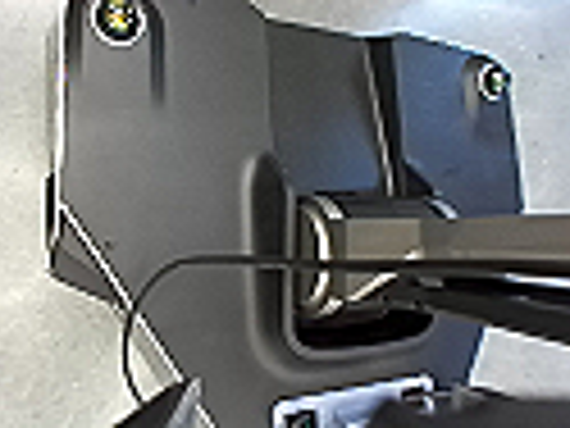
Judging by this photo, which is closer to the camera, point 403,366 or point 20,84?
point 403,366

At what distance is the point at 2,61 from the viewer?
62.7cm

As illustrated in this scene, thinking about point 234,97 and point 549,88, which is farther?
point 549,88

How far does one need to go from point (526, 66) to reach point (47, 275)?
1.245m

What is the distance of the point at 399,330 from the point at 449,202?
19.7 cm

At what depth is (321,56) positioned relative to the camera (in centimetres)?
58.3

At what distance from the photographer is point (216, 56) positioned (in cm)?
46.0

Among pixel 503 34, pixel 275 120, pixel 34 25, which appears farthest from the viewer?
pixel 503 34

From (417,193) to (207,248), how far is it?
0.298 meters

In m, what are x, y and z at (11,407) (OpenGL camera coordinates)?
(-0.440, -0.312, -0.634)

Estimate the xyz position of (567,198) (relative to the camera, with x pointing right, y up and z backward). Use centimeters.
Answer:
(80.3, 4.6, -124.2)

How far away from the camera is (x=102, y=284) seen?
1.428ft

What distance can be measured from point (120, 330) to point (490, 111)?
70.2cm

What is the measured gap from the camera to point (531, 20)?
1.150 metres

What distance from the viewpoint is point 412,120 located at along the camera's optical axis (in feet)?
1.925

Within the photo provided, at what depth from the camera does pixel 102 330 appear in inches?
27.25

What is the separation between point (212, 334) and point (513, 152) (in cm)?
54.2

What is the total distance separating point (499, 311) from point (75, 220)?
35.5cm

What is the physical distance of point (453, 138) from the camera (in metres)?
0.617

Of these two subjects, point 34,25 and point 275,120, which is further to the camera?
point 34,25

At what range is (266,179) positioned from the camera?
17.62 inches

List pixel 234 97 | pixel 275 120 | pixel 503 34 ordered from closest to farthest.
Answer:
pixel 234 97, pixel 275 120, pixel 503 34

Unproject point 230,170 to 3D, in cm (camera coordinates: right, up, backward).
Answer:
(-6.0, 4.8, -45.0)
